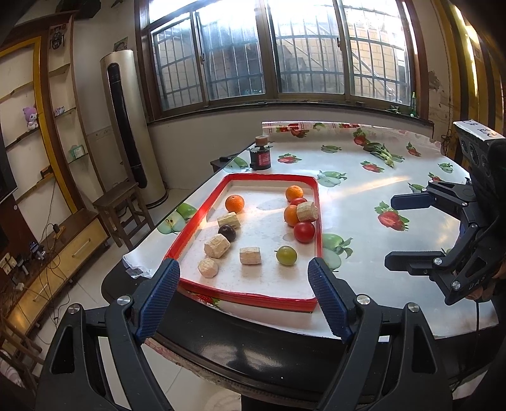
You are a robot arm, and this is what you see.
(1) Looking at a transparency of this image from its reverse side, is the wooden stool at pixel (120,193) to the right or left?
1: left
2: right
Solution: 2
(2) If this photo were flipped horizontally, left to right, would the wooden stool at pixel (120,193) be on the right or left side of the cork lid at pixel (261,140)?
1: right
2: left
Solution: 1
(3) To make 'the cork lid at pixel (261,140) is ___ the camera than the green grape-like fruit at pixel (287,256)' false, which would you put in the blank, closer to or farther from?
1: farther from
2: closer to
Solution: 2
